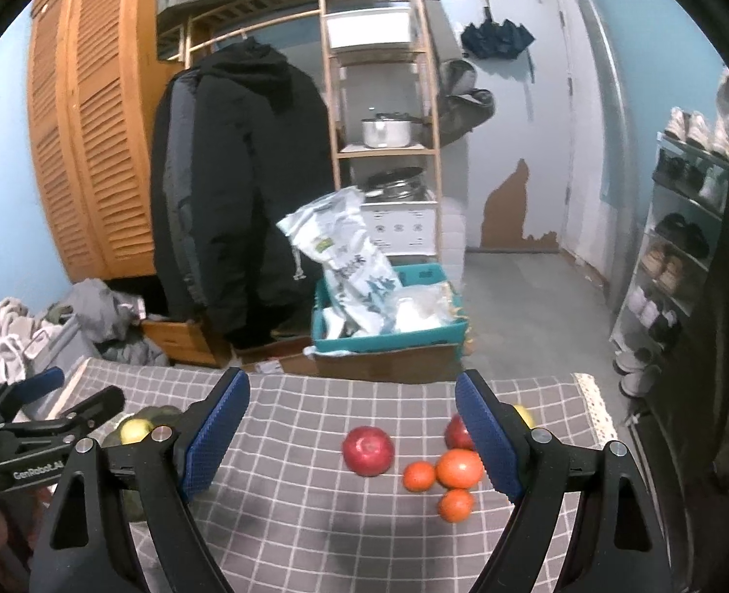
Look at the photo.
* **pixel x=562, y=174 minus the yellow-green fruit at x=134, y=430 depth:** 104 cm
* **camera depth of the red apple at x=368, y=451:** 35 cm
* **pixel x=301, y=472 depth (from camera):** 37 cm
* **pixel x=517, y=288 range from camera:** 137 cm
* **camera-to-pixel x=377, y=531 distance:** 30 cm
* **range to pixel x=408, y=381:** 73 cm
